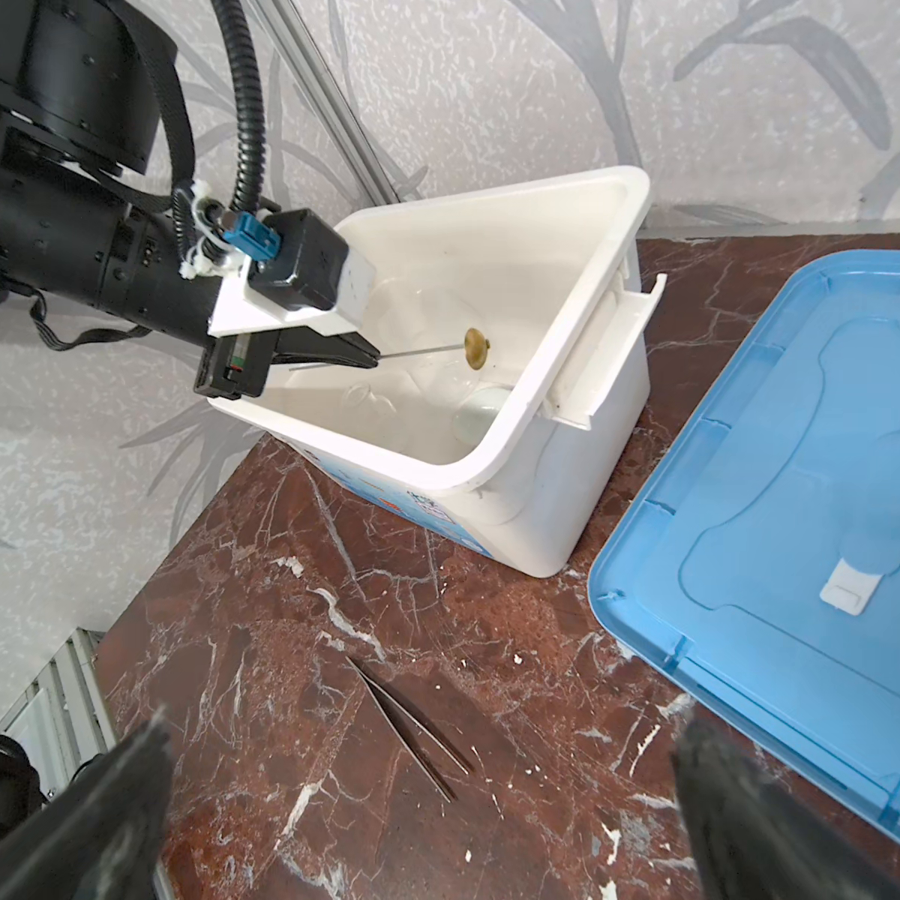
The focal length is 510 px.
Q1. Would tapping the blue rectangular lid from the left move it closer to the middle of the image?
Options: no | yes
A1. no

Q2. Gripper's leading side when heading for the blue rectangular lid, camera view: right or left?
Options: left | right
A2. right

